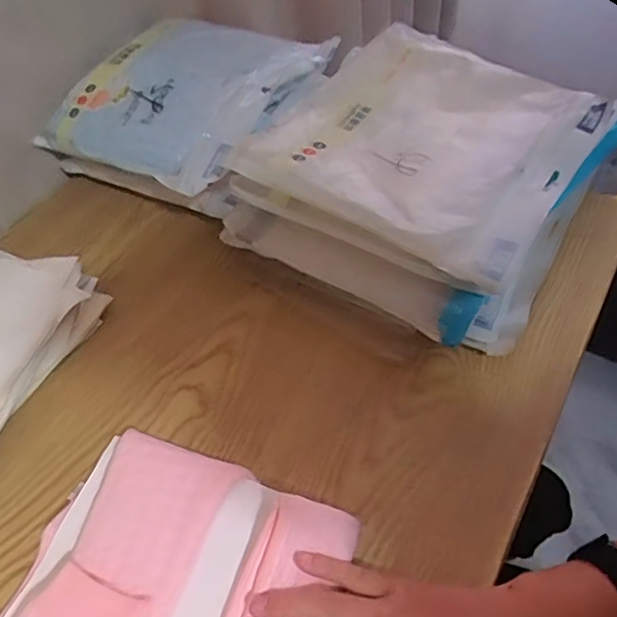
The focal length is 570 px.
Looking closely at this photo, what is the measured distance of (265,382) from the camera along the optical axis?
49.6 centimetres

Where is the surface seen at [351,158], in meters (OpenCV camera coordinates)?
(0.041, -0.144, 0.552)

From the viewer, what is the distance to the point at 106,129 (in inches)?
24.04

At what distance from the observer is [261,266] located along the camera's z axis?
1.835 ft

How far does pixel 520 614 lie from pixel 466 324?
0.220 m

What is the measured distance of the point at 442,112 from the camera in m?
0.594

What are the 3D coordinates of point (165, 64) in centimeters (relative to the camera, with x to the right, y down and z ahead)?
(-16.0, -27.2, 64.4)

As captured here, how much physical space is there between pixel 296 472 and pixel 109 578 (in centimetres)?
14.9

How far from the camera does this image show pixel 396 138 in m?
0.567

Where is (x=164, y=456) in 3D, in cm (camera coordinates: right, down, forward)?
(-10.9, 11.2, 43.2)

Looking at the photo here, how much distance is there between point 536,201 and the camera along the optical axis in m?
0.508

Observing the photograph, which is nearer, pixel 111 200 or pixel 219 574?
pixel 219 574

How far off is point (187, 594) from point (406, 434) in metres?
0.197

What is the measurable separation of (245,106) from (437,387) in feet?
1.111

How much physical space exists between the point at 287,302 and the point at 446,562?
0.864ft

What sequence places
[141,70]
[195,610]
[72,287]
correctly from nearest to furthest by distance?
1. [195,610]
2. [72,287]
3. [141,70]

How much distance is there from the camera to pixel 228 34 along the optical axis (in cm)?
65.4

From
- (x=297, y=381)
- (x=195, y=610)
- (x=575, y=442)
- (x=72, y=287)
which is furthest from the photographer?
(x=575, y=442)

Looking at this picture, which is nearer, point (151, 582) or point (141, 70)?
point (151, 582)

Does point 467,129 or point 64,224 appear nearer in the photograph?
point 467,129

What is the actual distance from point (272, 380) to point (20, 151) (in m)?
0.402

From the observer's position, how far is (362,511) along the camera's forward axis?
1.385 ft

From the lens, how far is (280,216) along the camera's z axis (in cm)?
54.2
